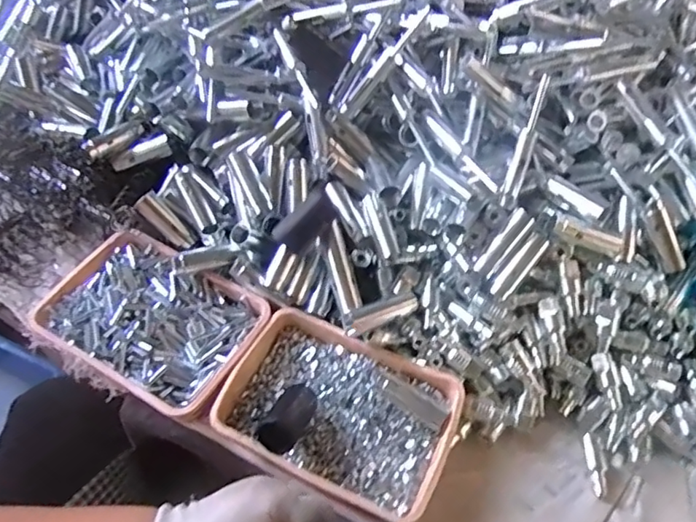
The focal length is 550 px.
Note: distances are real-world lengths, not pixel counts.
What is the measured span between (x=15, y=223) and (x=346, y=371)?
41.3cm

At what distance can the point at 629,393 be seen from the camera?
1.698ft

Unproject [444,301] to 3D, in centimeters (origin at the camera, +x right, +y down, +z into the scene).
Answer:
(9.9, 4.1, 55.1)

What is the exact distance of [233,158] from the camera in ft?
1.852

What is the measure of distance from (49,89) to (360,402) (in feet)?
1.643

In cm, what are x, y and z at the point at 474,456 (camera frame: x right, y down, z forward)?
(11.9, 18.2, 50.7)

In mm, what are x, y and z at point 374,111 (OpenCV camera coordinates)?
(30, -163, 595)

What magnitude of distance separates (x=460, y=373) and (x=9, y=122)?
1.993 feet

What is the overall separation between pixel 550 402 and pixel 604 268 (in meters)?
0.141

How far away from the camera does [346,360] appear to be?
544mm

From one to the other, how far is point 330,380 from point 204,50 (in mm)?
375

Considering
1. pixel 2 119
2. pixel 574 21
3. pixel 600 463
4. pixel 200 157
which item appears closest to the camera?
pixel 600 463

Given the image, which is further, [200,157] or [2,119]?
[2,119]

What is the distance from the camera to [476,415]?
0.498 metres

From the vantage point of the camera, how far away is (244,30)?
610 millimetres

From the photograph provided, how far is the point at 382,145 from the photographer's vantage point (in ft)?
2.073

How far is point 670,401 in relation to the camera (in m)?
0.510

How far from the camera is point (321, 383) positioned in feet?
1.751

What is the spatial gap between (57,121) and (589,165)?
1.964 ft

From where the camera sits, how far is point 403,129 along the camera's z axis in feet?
1.910

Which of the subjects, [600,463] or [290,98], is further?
[290,98]

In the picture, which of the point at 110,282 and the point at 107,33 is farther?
the point at 107,33

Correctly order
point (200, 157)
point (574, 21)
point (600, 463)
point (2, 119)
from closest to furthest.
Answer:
point (600, 463), point (574, 21), point (200, 157), point (2, 119)
